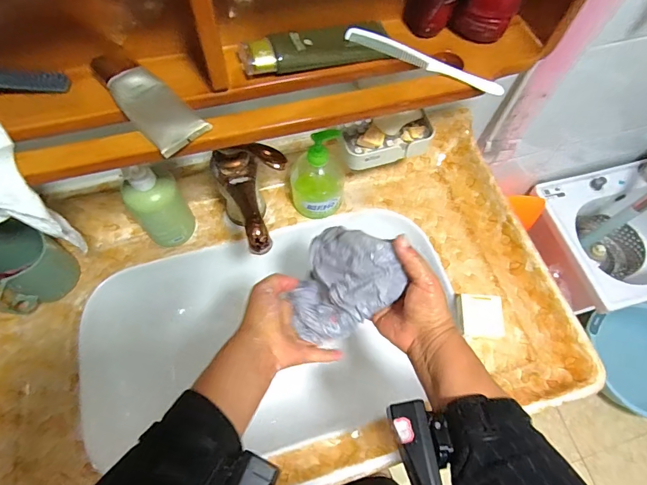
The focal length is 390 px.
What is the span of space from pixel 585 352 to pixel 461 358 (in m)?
0.302

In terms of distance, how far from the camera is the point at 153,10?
41.1 centimetres

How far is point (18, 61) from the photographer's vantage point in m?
0.395

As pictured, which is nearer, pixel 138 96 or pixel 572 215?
pixel 138 96

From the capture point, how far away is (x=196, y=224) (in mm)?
663

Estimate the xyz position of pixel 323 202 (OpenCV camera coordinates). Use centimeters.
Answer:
(0.0, -6.5, 63.1)

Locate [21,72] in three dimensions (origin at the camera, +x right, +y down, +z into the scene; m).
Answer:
(-0.300, -0.169, 0.391)

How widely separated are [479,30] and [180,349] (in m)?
0.617

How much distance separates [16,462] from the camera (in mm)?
503

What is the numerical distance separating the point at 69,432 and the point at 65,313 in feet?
0.560

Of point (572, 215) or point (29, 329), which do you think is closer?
point (29, 329)

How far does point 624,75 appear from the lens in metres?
1.090

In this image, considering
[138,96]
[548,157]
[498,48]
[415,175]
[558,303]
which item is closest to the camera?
[138,96]

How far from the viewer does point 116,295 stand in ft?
1.974

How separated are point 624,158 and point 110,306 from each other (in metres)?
1.384

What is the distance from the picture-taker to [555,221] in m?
1.087

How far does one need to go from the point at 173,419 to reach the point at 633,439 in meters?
1.534

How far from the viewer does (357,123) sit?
0.603 meters

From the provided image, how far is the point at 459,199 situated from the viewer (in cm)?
69.6

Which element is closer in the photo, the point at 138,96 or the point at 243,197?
the point at 138,96

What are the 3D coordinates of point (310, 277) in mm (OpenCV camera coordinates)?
(-16, 44, 495)

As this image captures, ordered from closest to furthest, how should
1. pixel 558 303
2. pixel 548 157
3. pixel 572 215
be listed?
1. pixel 558 303
2. pixel 572 215
3. pixel 548 157

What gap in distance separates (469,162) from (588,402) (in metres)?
1.100
